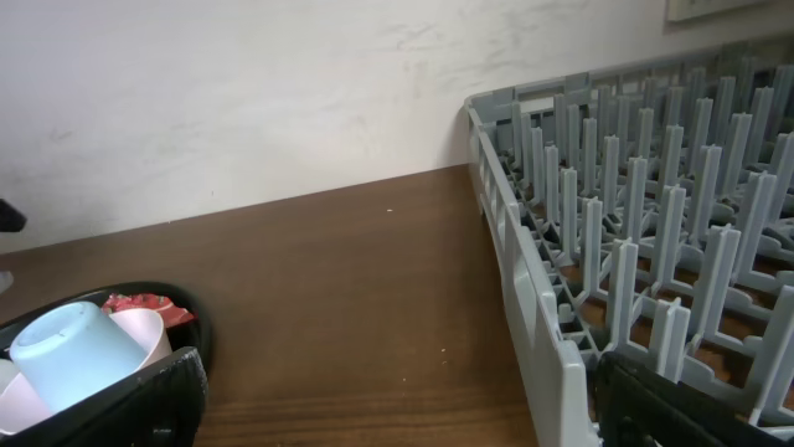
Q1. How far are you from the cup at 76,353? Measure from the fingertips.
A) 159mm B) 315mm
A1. B) 315mm

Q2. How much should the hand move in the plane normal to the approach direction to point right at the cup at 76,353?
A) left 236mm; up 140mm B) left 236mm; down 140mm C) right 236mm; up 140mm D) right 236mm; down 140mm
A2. B) left 236mm; down 140mm

